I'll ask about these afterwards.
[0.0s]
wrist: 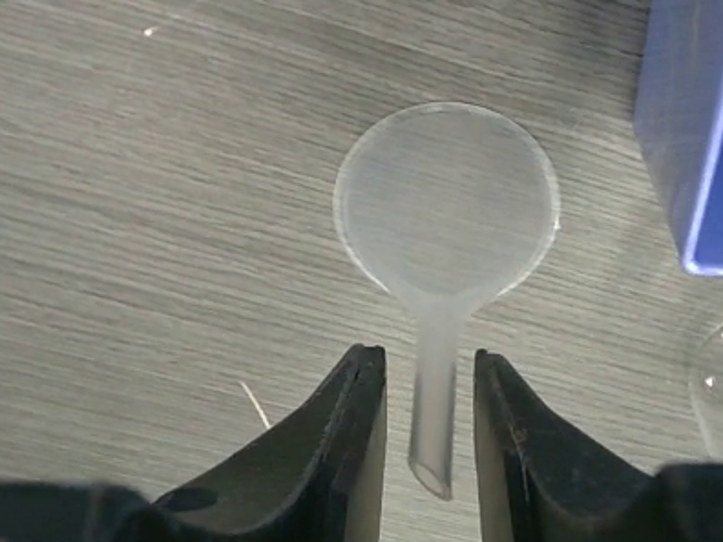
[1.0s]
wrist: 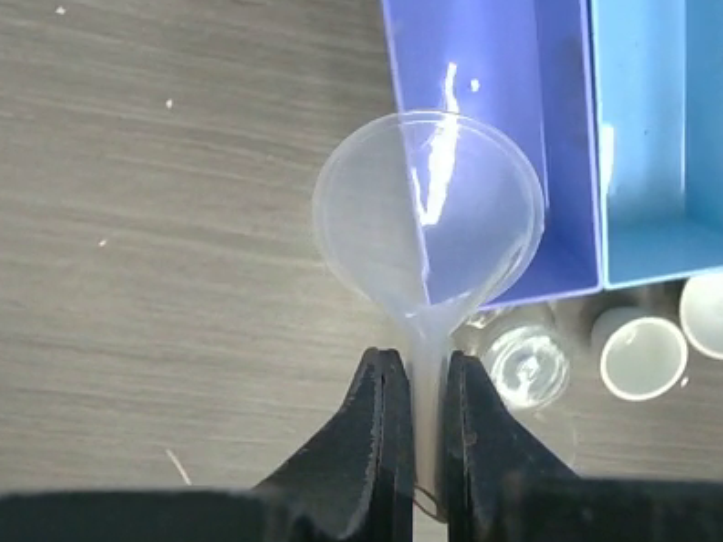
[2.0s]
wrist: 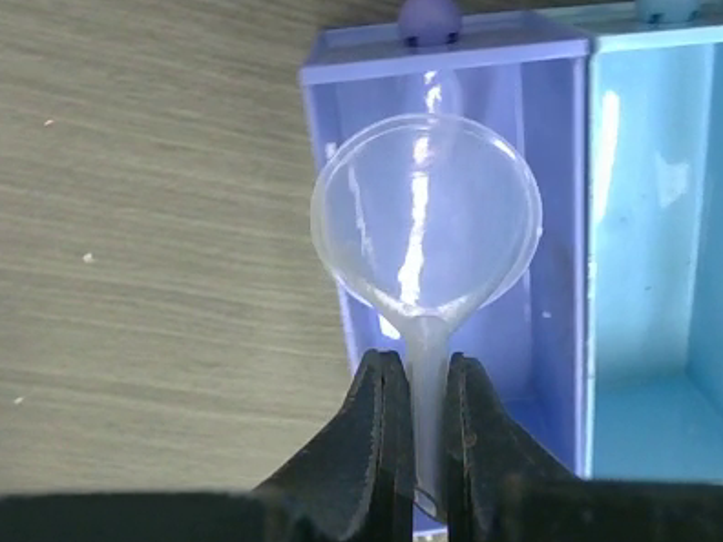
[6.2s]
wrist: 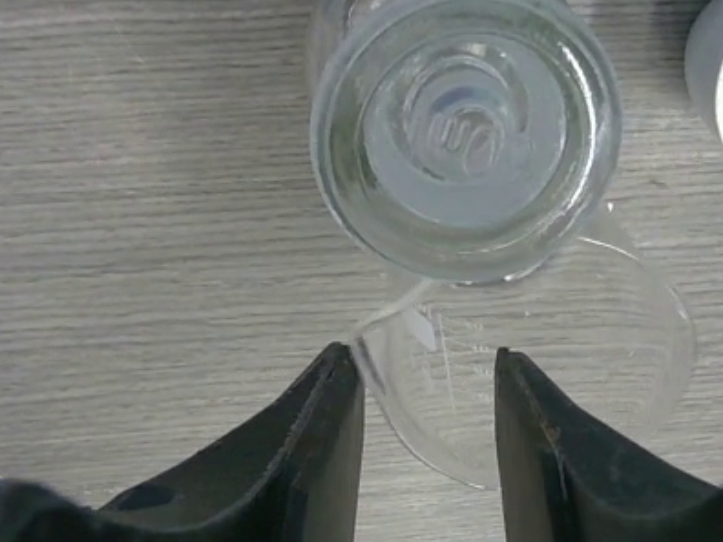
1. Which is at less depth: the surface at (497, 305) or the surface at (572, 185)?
The surface at (572, 185) is nearer the lens.
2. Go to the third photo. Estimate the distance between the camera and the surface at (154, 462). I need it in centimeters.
Its depth is about 32.5 cm.
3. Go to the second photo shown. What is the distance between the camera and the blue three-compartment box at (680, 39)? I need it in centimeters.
Estimated at 32.3 cm.
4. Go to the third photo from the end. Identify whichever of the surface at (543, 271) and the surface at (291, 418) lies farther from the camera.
Looks like the surface at (291, 418).
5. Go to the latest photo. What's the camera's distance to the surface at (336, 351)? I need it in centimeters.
Its depth is about 14.0 cm.
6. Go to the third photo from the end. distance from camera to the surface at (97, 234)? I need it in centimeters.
It's about 34.7 cm away.
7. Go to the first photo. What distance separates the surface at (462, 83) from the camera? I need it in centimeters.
18.2 cm or so.
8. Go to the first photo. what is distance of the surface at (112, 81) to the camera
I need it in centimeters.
About 19.5 cm.
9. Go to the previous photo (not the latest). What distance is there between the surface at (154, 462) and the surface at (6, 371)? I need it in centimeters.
My estimate is 7.1 cm.
